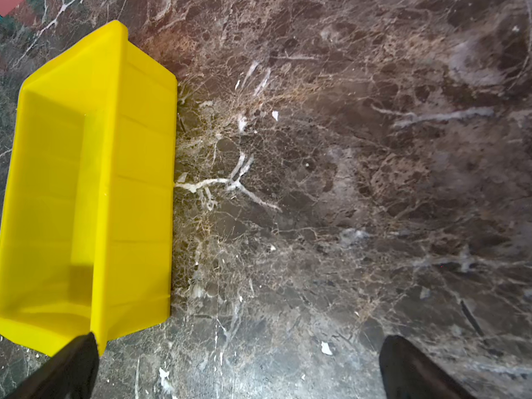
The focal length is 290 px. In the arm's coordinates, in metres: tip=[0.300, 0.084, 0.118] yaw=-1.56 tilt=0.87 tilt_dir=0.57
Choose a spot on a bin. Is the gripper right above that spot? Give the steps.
Bin: pixel (140, 189)
Spot straight below the gripper: (326, 305)
Error right in the image ≈ -0.128 m
Error up in the image ≈ 0.076 m
Image right, in the arm's axes = (cos(yaw), sin(yaw)) = (cos(-1.56), sin(-1.56)) = (0.011, -1.000)
Image up, in the arm's axes = (-sin(yaw), cos(yaw)) = (1.000, 0.011)
Move = error right × image right + error up × image up = -0.128 × (0.011, -1.000) + 0.076 × (1.000, 0.011) = (0.075, 0.129) m
Target = tip + move = (0.300, 0.084) + (0.075, 0.129) = (0.375, 0.213) m
Length of the move = √(0.075² + 0.129²) = 0.149 m
Lined up (within 0.02 m)? 0.149 ≥ 0.02, so no
